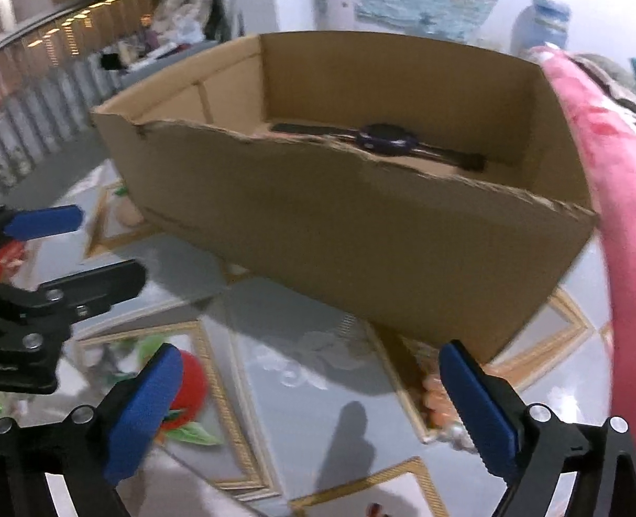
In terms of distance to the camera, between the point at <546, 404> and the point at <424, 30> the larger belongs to the point at <424, 30>.
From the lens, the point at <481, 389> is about 7.8 cm away.
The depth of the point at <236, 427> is 14.7 cm.
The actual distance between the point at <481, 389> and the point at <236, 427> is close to 12.3 cm.
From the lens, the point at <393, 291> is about 14.6 cm away.
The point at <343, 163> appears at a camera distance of 10.6 cm.
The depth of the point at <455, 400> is 9.1 cm.
